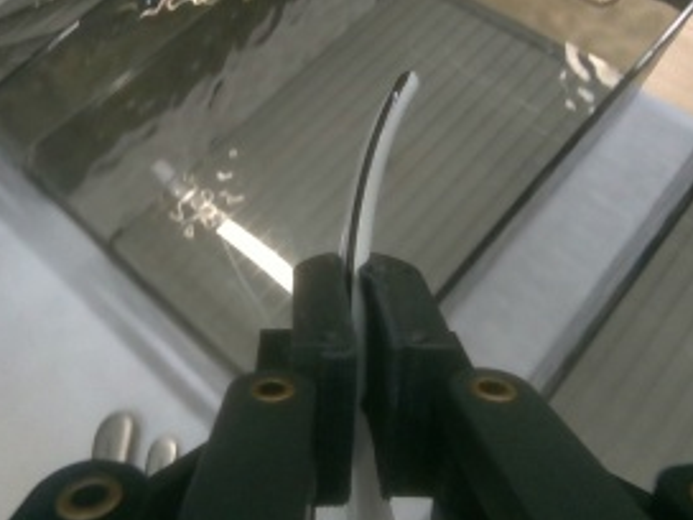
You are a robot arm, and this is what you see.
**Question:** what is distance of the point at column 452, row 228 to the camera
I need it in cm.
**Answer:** 27.1 centimetres.

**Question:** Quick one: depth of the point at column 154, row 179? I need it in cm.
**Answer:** 27.9 centimetres.

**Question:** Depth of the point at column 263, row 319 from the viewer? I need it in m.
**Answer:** 0.252 metres.

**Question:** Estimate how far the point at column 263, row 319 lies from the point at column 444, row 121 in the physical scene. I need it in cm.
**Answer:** 14.3 centimetres.

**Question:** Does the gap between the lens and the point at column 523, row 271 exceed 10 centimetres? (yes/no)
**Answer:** Yes.

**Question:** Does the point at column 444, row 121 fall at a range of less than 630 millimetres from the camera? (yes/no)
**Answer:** Yes.

